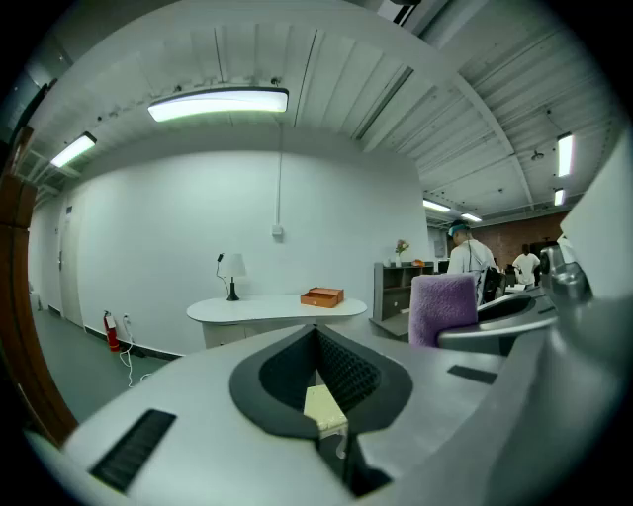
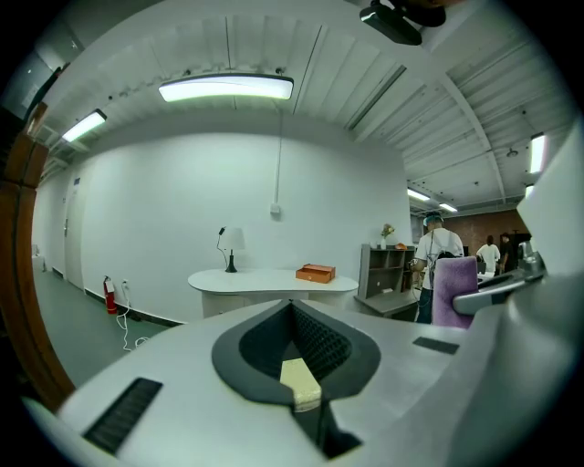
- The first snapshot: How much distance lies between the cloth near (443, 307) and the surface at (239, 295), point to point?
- Roughly 54.8 in in a straight line.
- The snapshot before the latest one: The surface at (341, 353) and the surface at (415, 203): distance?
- Estimated: 88.4 in.
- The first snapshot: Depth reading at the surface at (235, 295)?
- 42.3 in from the camera.
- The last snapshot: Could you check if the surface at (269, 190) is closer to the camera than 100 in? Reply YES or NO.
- YES
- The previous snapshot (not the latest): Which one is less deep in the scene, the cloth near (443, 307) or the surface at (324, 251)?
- The cloth near (443, 307) is in front.
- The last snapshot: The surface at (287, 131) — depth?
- Estimated at 54.4 in.
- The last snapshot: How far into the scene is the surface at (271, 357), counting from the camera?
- Around 2.8 in.
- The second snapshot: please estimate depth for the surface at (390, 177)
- Roughly 63.3 in from the viewpoint.
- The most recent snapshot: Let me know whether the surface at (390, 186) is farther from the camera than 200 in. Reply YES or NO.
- NO
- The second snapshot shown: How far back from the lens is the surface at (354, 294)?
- Roughly 56.1 in from the viewpoint.
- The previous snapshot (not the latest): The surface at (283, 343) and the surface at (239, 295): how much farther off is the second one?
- The surface at (239, 295) is farther by 44.7 in.
